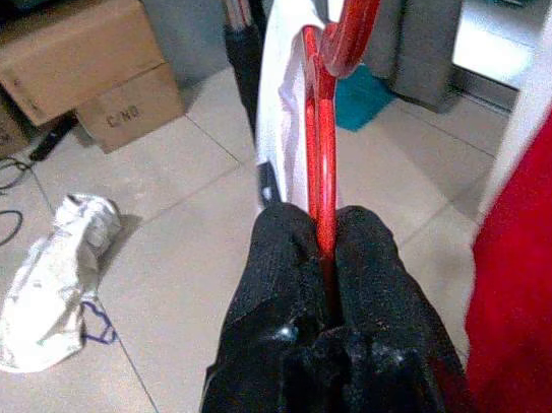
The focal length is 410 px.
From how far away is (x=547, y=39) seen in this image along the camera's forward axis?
60.8 cm

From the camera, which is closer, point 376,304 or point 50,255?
point 376,304

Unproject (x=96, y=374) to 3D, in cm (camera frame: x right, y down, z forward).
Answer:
(-38.2, 35.9, 88.9)

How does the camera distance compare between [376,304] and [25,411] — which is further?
[25,411]

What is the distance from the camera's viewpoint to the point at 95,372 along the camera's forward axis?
89.2 centimetres

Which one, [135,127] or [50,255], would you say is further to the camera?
[135,127]

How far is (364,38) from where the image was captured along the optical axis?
0.217 ft

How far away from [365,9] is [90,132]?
136.0 cm

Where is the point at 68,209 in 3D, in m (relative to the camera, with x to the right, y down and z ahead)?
(-0.551, 0.007, 1.097)

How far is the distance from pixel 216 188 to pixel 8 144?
79.5 cm

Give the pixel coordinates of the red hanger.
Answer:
(322, 104)

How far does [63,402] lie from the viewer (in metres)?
0.867

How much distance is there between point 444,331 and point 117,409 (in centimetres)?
92.7

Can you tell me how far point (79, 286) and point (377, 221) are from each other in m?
1.033

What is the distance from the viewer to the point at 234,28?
1.032ft

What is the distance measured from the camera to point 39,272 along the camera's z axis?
0.981 metres

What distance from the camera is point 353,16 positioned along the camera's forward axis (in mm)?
63

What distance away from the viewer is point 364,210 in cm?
8.9
